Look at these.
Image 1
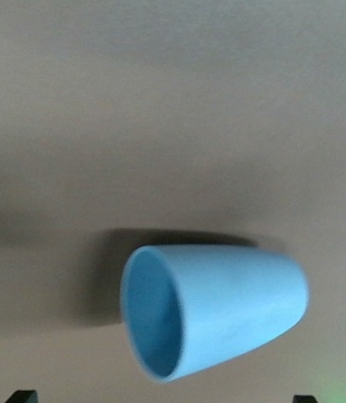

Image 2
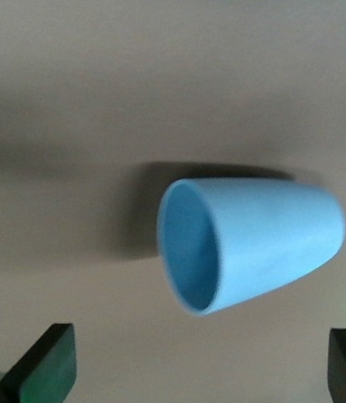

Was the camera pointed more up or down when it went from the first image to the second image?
Down
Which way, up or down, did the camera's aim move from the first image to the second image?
Down
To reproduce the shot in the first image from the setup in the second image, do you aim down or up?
Up
